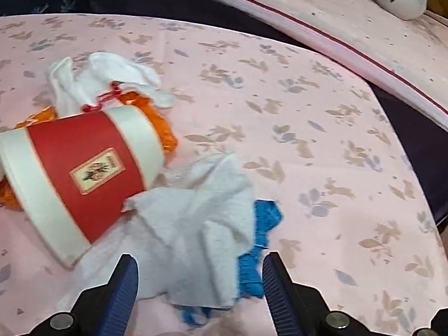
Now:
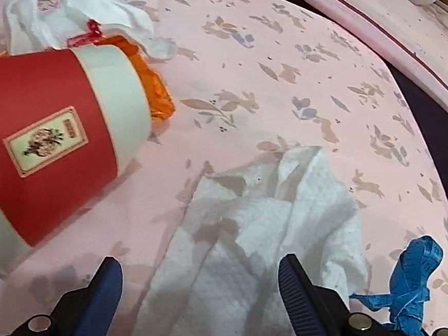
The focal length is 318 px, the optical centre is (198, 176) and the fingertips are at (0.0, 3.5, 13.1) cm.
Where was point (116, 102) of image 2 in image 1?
[138, 142]
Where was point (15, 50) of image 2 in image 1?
[61, 107]
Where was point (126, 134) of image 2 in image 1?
[147, 163]
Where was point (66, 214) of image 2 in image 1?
[111, 218]
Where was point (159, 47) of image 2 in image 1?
[164, 98]
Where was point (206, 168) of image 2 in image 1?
[204, 183]
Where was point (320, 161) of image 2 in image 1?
[296, 173]
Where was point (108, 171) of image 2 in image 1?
[138, 188]
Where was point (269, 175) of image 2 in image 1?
[253, 187]
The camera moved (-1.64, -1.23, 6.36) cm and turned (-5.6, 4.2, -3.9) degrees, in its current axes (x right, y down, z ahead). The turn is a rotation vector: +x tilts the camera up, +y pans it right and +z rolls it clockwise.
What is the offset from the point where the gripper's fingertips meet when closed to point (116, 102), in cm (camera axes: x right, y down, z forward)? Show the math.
In image 1: (138, 142)
Lens distortion: small
Without the rotation = (138, 142) rotated by (5.6, -4.2, 3.9) degrees = (116, 104)
Disparity in y = 104 − 102 = 2 px, too small to triangulate
Estimated depth ≈ 11.1 cm
Right of the camera ≈ -3.0 cm
Down from the camera ≈ -2.7 cm
Offset = (right, down, depth) − fingertips = (-3.0, -2.7, 11.1) − (0.0, 3.5, 13.1) = (-3.0, -6.2, -2.0) cm
Between the fingers? no
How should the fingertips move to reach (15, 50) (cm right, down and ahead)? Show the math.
In image 1: (61, 107)
Lens distortion: too large to triangulate
Estimated depth ≈ 12.8 cm
Right of the camera ≈ -9.0 cm
Down from the camera ≈ -6.2 cm
Offset = (right, down, depth) − fingertips = (-9.0, -6.2, 12.8) − (0.0, 3.5, 13.1) = (-9.0, -9.7, -0.3) cm
Between the fingers? no
